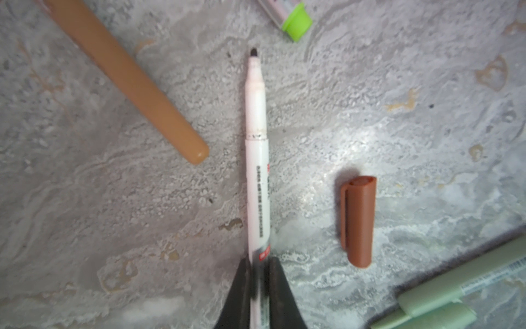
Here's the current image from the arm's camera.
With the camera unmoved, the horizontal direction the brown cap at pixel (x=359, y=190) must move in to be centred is left.
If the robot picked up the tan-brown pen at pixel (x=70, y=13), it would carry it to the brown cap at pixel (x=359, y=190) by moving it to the right in the frame.
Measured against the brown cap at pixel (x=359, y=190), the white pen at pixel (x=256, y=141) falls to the left in the image.
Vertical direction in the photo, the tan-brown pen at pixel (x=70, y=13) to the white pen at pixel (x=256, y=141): down.
